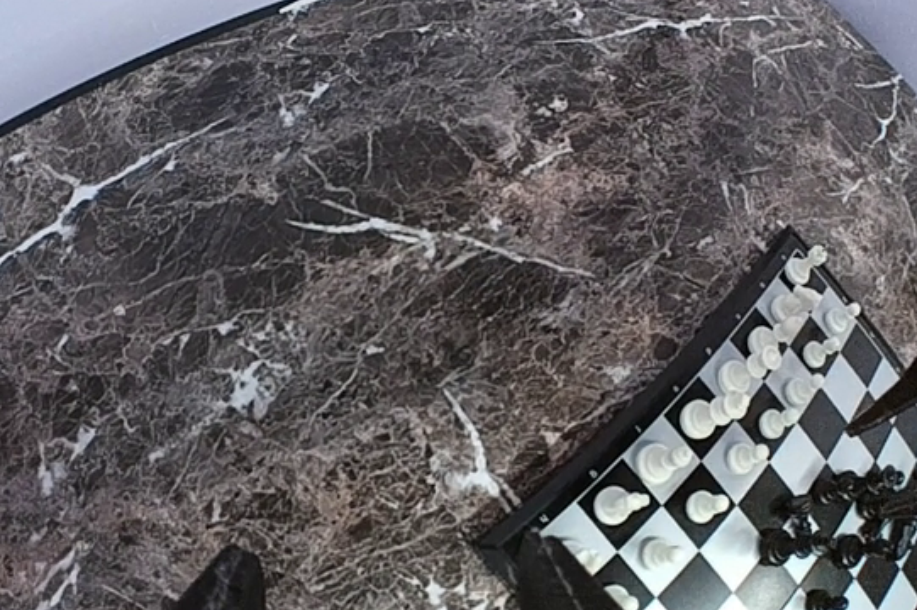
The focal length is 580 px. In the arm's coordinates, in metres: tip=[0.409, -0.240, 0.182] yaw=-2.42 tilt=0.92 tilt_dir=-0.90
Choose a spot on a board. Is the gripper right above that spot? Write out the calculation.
Board: at (716, 607)
Where the gripper would land: (366, 560)
Gap right in the picture ≈ 0.166 m
Gap up in the picture ≈ -0.040 m
Picture right, in the arm's axes = (cos(yaw), sin(yaw)) = (cos(-2.42), sin(-2.42)) = (-0.751, -0.661)
Picture up, in the arm's axes = (-sin(yaw), cos(yaw)) = (0.661, -0.751)
Move = gap right × picture right + gap up × picture up = 0.166 × (-0.751, -0.661) + (-0.040) × (0.661, -0.751) = (-0.151, -0.080) m
New position = tip + move = (0.409, -0.240) + (-0.151, -0.080) = (0.258, -0.320) m
Length of the move = √((-0.151)² + (-0.080)²) = 0.171 m
Lined up (within 0.02 m)? 0.171 ≥ 0.02, so no
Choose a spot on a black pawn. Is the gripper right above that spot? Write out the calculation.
Black pawn: at (821, 605)
Where the gripper would land: (366, 560)
Gap right in the picture ≈ 0.229 m
Gap up in the picture ≈ -0.056 m
Picture right, in the arm's axes = (cos(yaw), sin(yaw)) = (cos(-2.42), sin(-2.42)) = (-0.751, -0.661)
Picture up, in the arm's axes = (-sin(yaw), cos(yaw)) = (0.661, -0.751)
Move = gap right × picture right + gap up × picture up = 0.229 × (-0.751, -0.661) + (-0.056) × (0.661, -0.751) = (-0.209, -0.109) m
New position = tip + move = (0.409, -0.240) + (-0.209, -0.109) = (0.200, -0.349) m
Length of the move = √((-0.209)² + (-0.109)²) = 0.236 m
Lined up (within 0.02 m)? 0.236 ≥ 0.02, so no
